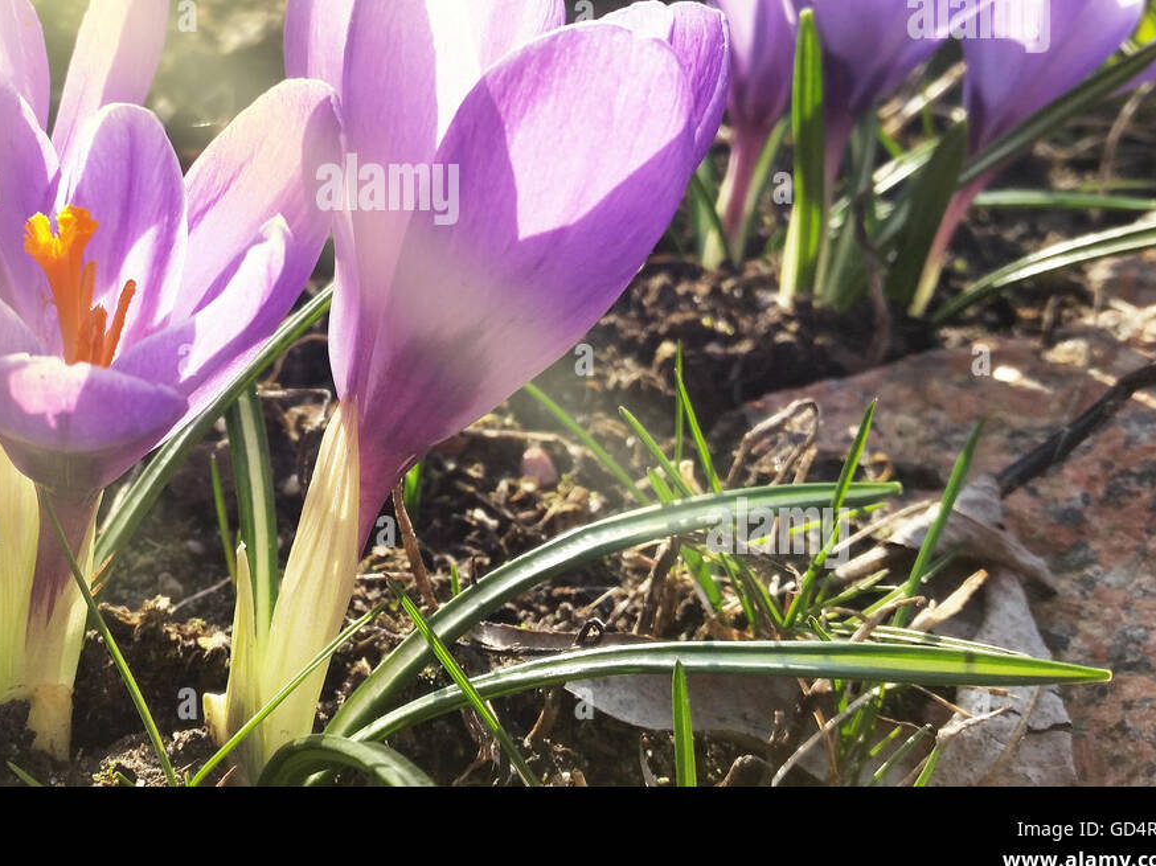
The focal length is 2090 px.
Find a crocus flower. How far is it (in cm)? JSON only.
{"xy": [478, 250], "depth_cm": 19.6}
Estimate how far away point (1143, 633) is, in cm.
26.8
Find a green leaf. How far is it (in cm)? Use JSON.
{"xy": [750, 659], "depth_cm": 21.1}
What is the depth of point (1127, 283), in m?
0.369
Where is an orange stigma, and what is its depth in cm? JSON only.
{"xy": [77, 286], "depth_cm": 19.6}
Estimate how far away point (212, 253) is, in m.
0.207
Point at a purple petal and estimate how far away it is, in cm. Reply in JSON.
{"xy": [525, 234], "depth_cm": 19.5}
